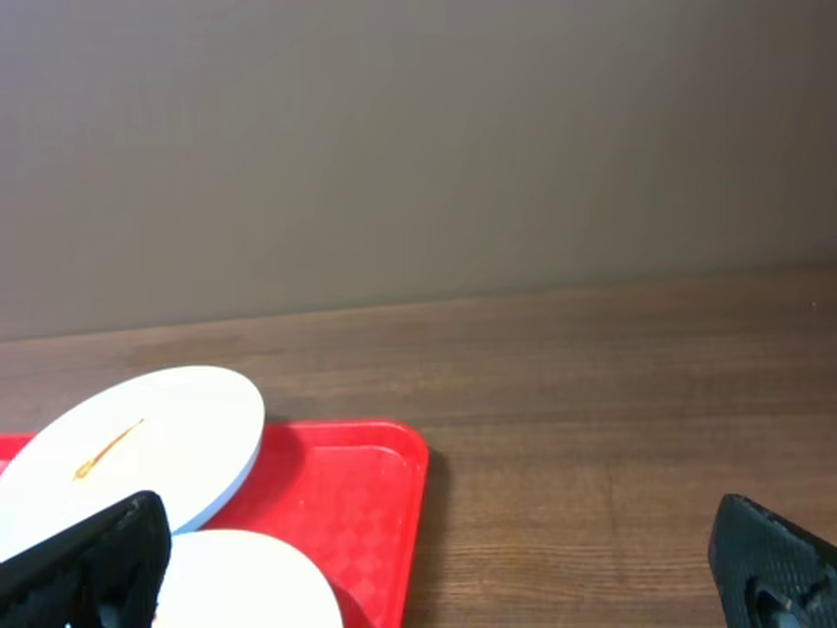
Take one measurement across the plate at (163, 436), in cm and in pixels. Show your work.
Actual size ≈ 18.2 cm
Opposite edges: (0, 477), (260, 437)
Size in pixels = √((260 - 0)² + (477 - 437)²) = 263 px
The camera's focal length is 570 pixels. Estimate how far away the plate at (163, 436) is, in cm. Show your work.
Depth = focal length · actual size / size in pixels = 570 · 18.2 / 263 = 39.4 cm
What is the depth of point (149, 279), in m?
0.64
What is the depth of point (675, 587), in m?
0.28
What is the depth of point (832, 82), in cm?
52.4
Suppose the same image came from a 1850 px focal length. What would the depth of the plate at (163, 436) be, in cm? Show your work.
Depth = focal length · actual size / size in pixels = 1850 · 18.2 / 263 = 128.0 cm
